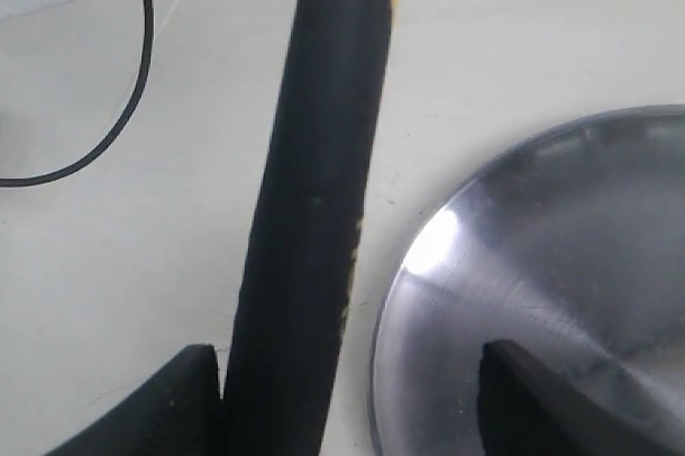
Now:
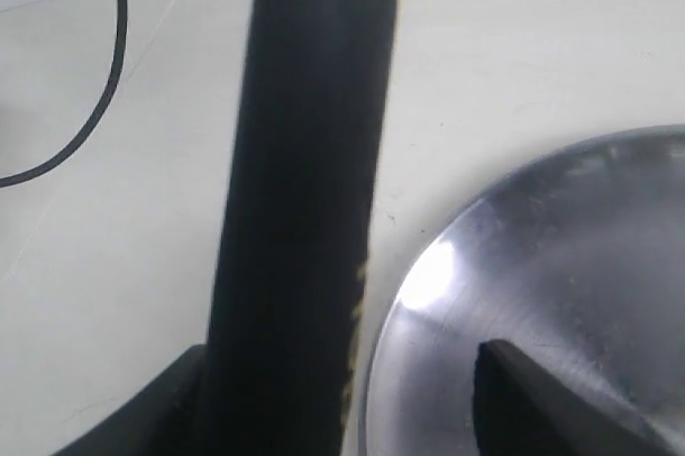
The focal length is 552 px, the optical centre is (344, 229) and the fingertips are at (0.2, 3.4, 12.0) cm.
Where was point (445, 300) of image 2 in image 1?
[446, 266]
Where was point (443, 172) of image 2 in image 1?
[437, 158]
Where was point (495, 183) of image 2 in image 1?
[486, 165]
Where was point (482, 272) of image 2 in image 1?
[476, 244]
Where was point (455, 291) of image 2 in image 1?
[454, 258]
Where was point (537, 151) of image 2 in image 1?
[522, 134]
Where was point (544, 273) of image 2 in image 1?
[531, 244]
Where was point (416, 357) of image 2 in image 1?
[418, 320]
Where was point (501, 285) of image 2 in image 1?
[493, 256]
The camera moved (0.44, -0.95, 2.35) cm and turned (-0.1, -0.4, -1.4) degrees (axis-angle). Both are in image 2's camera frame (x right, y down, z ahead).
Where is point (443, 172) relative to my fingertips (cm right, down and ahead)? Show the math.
Match in image 1: (437, 158)
Lens distortion: small
Without the rotation = (437, 158) rotated by (0.1, 0.4, 1.4) degrees = (443, 159)
Shift in y = 159 - 172 = -13 px
Pixels from centre = 159 - 229 = -70 px
Depth = (focal length · move down - pixels from centre · move ahead) / shift = (552 · (-0.95) - (-70) · 2.35) / (-13) = (-524.4 - (-164.5)) / (-13) = -359.9 / (-13) = 27.7 cm
Right of the camera = (x - centre x) · depth / focal length = (443 - 344) · 27.7 / 552 = 5.0 cm
Down from the camera = (y - centre y) · depth / focal length = (172 - 229) · 27.7 / 552 = -2.9 cm
Offset = (right, down, depth) - fingertips = (5.0, -2.9, 27.7) - (0.2, 3.4, 12.0) = (4.8, -6.3, 15.7) cm
Is that point where the fingertips would close? no
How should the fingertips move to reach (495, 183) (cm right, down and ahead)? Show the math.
Match in image 1: (486, 165)
Lens distortion: small
Without the rotation = (486, 165) rotated by (0.1, 0.4, 1.4) degrees = (492, 167)
Shift in y = 167 - 183 = -16 px
Pixels from centre = 167 - 229 = -62 px
Depth = (focal length · move down - pixels from centre · move ahead) / shift = (552 · (-0.95) - (-62) · 2.35) / (-16) = (-524.4 - (-145.7)) / (-16) = -378.7 / (-16) = 23.7 cm
Right of the camera = (x - centre x) · depth / focal length = (495 - 344) · 23.7 / 552 = 6.5 cm
Down from the camera = (y - centre y) · depth / focal length = (183 - 229) · 23.7 / 552 = -2.0 cm
Offset = (right, down, depth) - fingertips = (6.5, -2.0, 23.7) - (0.2, 3.4, 12.0) = (6.3, -5.4, 11.7) cm
Is that point where the fingertips would close? no
